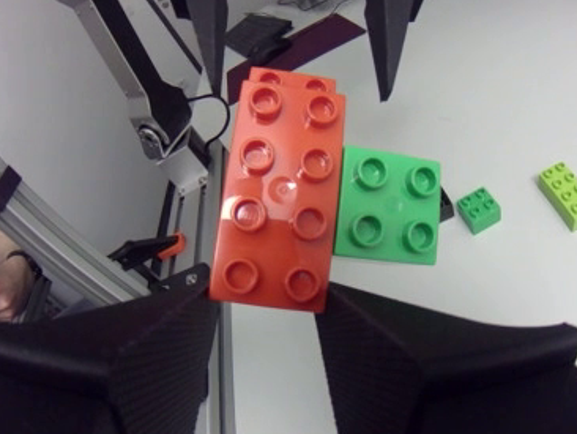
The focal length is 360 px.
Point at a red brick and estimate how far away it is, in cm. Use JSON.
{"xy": [278, 187], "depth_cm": 9.6}
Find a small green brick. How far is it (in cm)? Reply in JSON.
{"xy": [480, 210], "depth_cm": 27.7}
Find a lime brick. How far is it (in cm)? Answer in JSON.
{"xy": [565, 191], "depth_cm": 23.4}
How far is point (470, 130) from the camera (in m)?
0.371
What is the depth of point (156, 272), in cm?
43.0
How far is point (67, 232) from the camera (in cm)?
23.9
